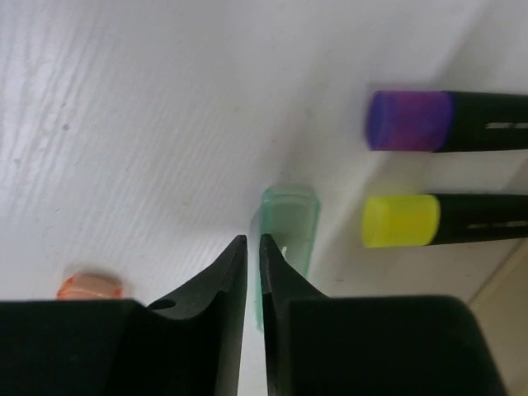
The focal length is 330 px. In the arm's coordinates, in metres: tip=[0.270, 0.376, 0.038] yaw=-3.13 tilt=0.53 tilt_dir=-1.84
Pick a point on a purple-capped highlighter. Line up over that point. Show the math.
Purple-capped highlighter: at (444, 121)
Where the gripper would land: (253, 238)
Error right in the image ≈ 0.083 m
Error up in the image ≈ 0.052 m
Image right, in the arm's axes = (cos(yaw), sin(yaw)) = (cos(-3.13), sin(-3.13)) = (-1.000, -0.012)
Image up, in the arm's axes = (-sin(yaw), cos(yaw)) = (0.012, -1.000)
Move = error right × image right + error up × image up = 0.083 × (-1.000, -0.012) + 0.052 × (0.012, -1.000) = (-0.082, -0.053) m
Goal = tip + move = (0.270, 0.376) + (-0.082, -0.053) = (0.188, 0.323) m
Length of the move = √((-0.082)² + (-0.053)²) = 0.098 m
Lined up before the move (within 0.02 m)? 0.098 ≥ 0.02, so no
